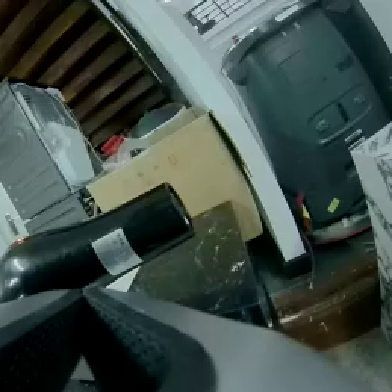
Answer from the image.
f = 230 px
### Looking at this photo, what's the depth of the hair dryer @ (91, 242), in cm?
Approximately 16.1 centimeters.

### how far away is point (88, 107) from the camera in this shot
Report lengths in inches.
Approximately 91.1 inches.

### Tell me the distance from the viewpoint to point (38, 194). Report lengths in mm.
Approximately 1136 millimeters.

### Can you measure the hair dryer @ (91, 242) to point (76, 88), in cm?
Approximately 244.2 centimeters.

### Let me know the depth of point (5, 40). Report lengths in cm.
Approximately 118.3 centimeters.

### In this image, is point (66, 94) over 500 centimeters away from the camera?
No.

